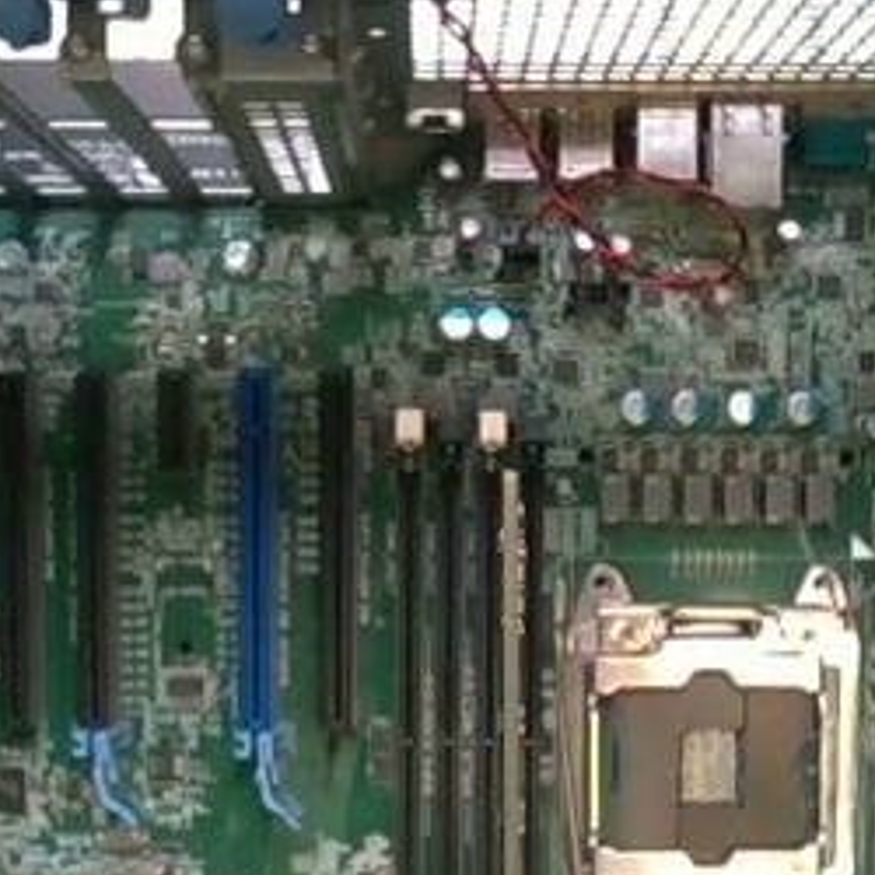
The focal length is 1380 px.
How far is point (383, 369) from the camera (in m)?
0.35
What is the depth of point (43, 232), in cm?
35.2
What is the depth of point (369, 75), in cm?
28.3
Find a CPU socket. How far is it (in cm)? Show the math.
Pixel: (712, 712)
Opposite edges: (565, 764), (855, 764)
Size in the image = 855 − 565 = 290 px
Real size ≈ 7.5 cm
Depth = focal length × real size / size in the image = 1380 × 7.5 / 290 = 35.7 cm
